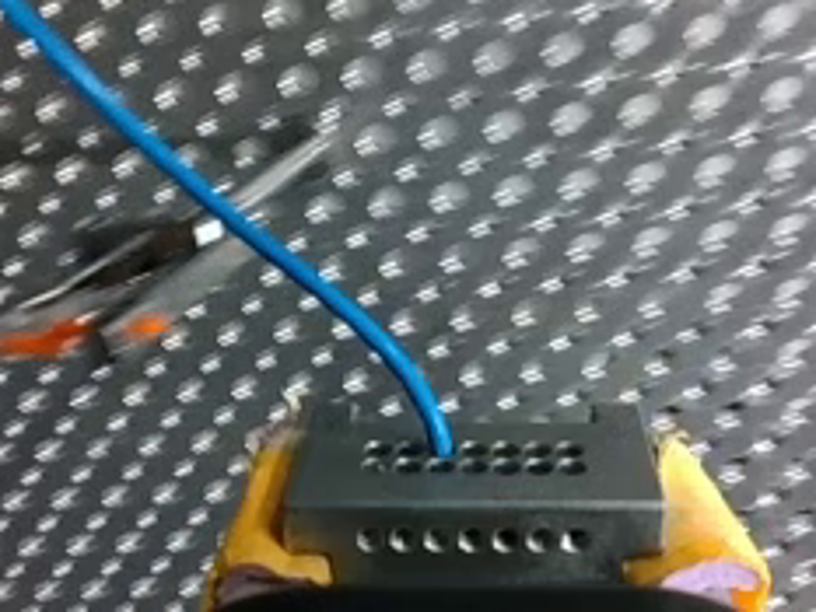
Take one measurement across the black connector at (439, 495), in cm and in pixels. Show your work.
True size ≈ 4.4 cm
Endpoints: (282, 493), (660, 498)
Size in the image = √((660 − 282)² + (498 − 493)²) = 378 px
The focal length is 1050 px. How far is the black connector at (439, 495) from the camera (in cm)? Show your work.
Depth = focal length × true size ÷ size in the image = 1050 × 4.4 ÷ 378 = 12.2 cm
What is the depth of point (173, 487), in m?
0.38
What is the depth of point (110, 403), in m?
0.37
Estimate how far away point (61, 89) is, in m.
0.33
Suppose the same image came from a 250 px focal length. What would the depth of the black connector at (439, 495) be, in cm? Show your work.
Depth = focal length × true size ÷ size in the image = 250 × 4.4 ÷ 378 = 2.9 cm
